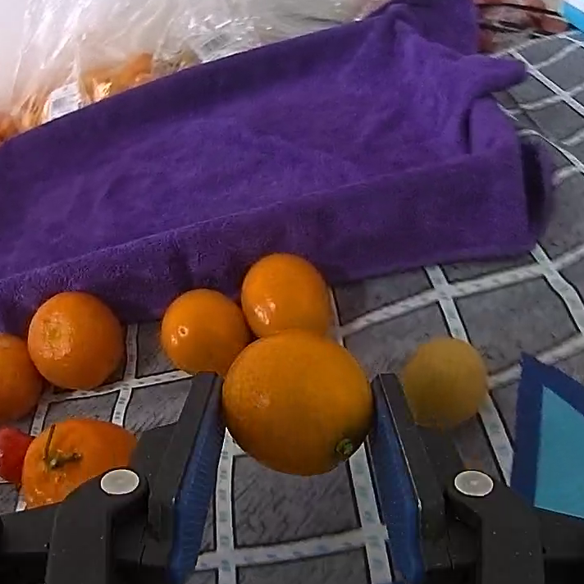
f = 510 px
Input: To stretch a string straight from the camera to one object, which needs the shorter string, the small red fruit seen at x=11, y=443 or the yellow fruit seen at x=298, y=405?
[1] the yellow fruit
[2] the small red fruit
Output: [1] the yellow fruit
Input: Tap the round orange seen at x=75, y=335 on its side farthest from the yellow fruit seen at x=298, y=405. Does it scoot left or right as the camera sees it?
[1] right
[2] left
Output: [1] right
Input: Scanning the photo from its right edge to its left, does the centre come before or after the round orange seen at x=75, y=335?
[1] before
[2] after
Output: [1] before
Input: Where, left or right, would the small red fruit seen at x=11, y=443 be in a top-bottom flipped copy of the picture?
[1] left
[2] right
Output: [1] left
Input: If the camera focused exactly on the round orange seen at x=75, y=335, would the yellow fruit seen at x=298, y=405 be blurred because it lies behind the focus or in front of the focus?
[1] in front of the focus
[2] behind the focus
Output: [1] in front of the focus
